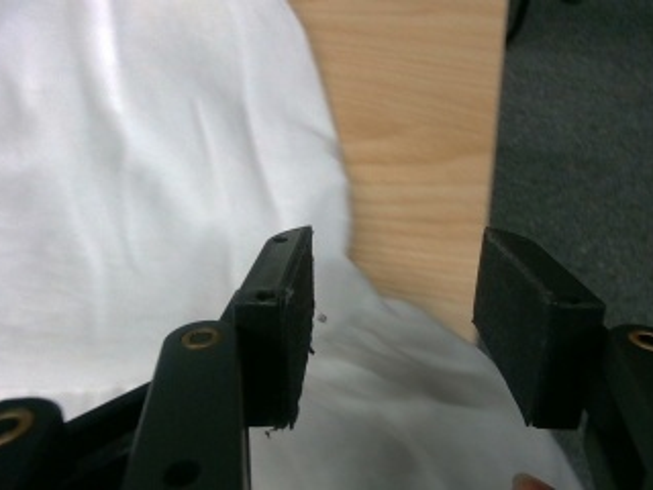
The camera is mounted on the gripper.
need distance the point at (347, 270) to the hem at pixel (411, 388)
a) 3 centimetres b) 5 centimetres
b)
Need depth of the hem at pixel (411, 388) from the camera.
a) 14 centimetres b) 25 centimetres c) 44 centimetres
a)
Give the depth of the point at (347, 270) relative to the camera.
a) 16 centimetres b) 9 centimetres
a)
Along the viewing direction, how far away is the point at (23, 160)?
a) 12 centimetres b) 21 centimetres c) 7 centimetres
b)
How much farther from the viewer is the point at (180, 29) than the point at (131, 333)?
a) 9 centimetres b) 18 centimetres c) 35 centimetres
a)
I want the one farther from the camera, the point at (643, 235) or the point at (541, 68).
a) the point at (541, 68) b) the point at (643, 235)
a)
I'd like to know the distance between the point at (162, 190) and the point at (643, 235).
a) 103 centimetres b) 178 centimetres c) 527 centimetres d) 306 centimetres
a)
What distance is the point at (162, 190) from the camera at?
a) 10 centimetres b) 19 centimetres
b)
